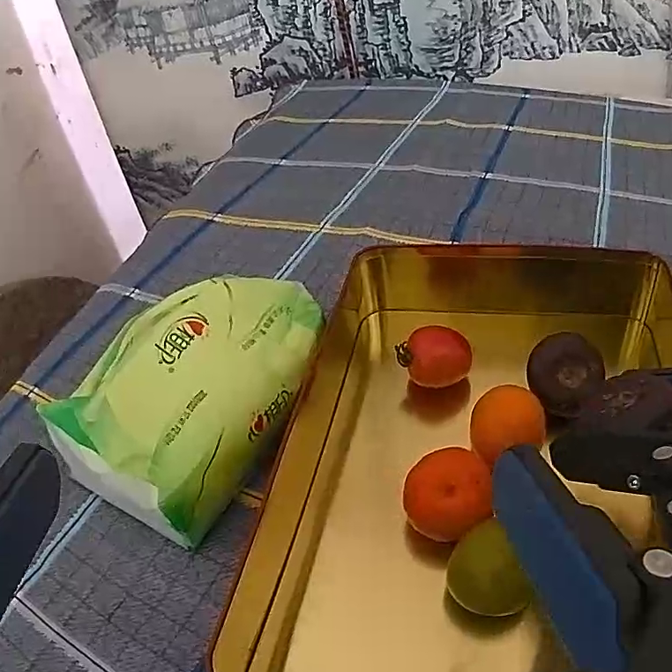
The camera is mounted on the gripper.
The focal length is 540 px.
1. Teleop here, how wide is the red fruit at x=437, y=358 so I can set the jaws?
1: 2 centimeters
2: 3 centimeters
2
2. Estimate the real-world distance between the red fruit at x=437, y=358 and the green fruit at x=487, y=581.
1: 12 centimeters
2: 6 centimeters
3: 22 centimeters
1
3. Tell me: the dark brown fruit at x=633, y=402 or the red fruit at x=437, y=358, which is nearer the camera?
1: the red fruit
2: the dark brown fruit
2
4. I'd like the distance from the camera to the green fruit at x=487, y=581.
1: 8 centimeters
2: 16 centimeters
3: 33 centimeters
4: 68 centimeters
2
